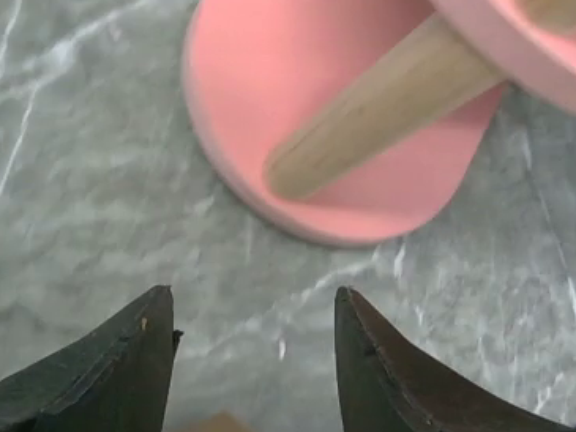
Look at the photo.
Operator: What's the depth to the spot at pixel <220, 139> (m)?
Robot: 0.301m
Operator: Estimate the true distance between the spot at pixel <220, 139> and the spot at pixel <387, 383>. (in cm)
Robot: 22.7cm
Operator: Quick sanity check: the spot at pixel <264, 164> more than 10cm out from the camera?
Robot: Yes
